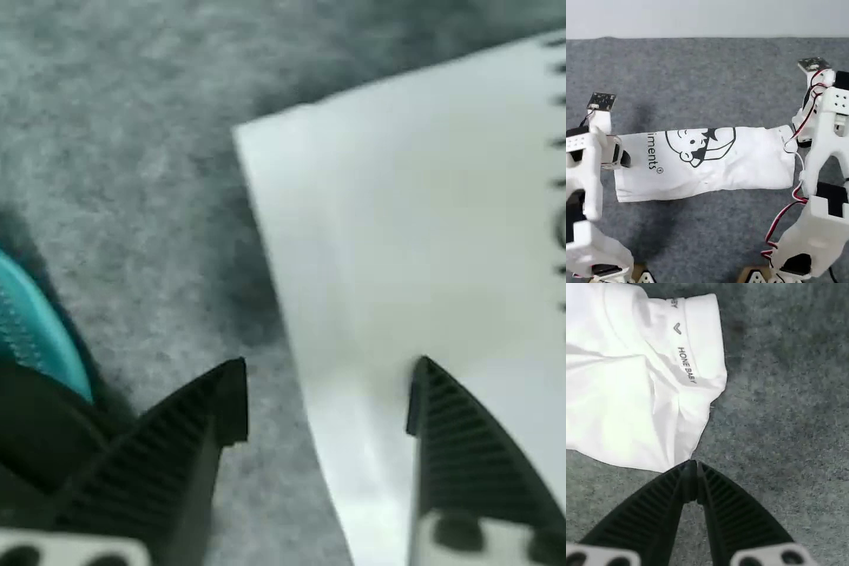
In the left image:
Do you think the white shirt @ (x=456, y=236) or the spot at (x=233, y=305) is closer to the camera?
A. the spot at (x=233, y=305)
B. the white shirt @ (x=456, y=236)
B.
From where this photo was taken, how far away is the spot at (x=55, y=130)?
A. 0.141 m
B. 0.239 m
A.
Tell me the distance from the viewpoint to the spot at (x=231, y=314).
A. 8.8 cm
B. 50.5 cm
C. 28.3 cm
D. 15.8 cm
D.
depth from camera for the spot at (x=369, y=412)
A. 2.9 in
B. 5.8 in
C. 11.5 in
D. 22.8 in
B.
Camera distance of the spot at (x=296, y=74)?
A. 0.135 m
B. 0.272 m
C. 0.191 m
A.
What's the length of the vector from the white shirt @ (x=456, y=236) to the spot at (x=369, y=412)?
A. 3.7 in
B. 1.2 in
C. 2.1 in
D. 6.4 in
C.
